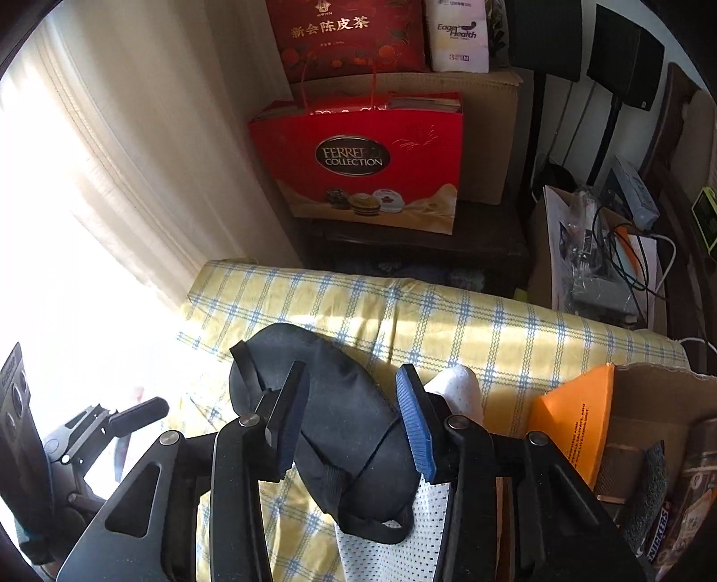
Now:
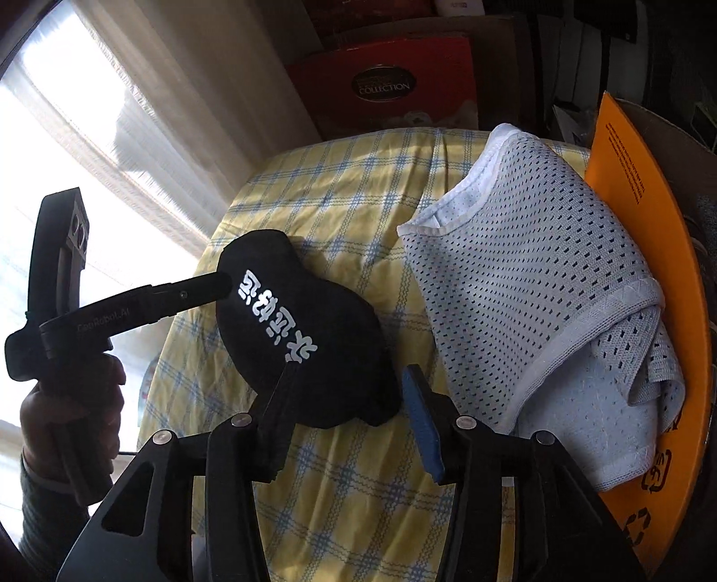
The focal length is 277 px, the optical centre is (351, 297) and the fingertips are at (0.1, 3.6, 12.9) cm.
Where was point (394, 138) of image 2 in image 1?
[338, 297]
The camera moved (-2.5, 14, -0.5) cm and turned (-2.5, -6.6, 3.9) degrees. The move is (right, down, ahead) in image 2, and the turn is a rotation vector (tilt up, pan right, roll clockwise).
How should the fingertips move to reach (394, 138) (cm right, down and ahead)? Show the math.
In image 1: (338, 297)
Lens distortion: too large to triangulate
Depth by eye ≈ 22.7 cm
Right of the camera ≈ 4.0 cm
Down from the camera ≈ -15.0 cm
From the fingertips = (right, down, depth) - fingertips = (4.0, -15.0, 22.7) - (0.1, 3.6, 12.9) = (3.9, -18.6, 9.8) cm
If I closed now, would that point be between the fingertips? no
